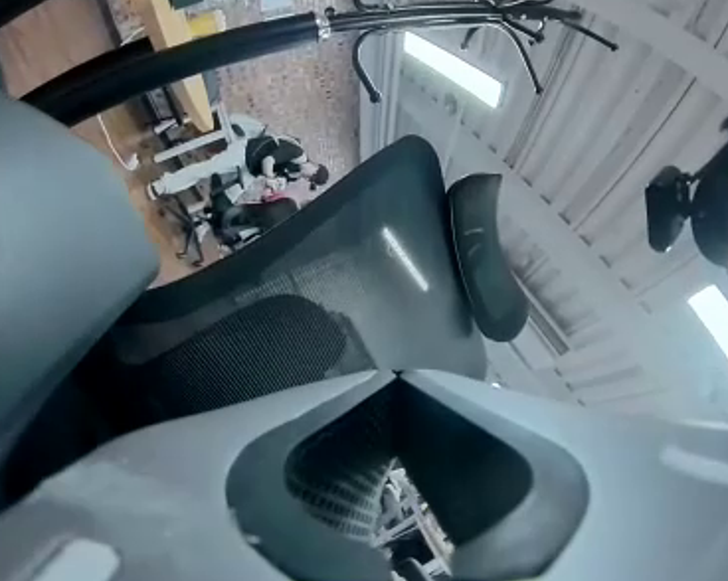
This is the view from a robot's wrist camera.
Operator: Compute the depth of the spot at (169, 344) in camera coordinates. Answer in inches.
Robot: It's about 11.0 in away.
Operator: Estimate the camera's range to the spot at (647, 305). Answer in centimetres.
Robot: The camera is 171.7 cm from the spot at (647, 305).
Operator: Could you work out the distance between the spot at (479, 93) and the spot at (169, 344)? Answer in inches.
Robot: That's roughly 78.8 in.
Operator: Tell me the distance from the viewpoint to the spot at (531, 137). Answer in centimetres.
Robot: Close to 192.3 cm.
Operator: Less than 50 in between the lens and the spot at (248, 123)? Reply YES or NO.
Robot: NO.
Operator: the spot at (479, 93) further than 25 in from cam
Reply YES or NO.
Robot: YES.
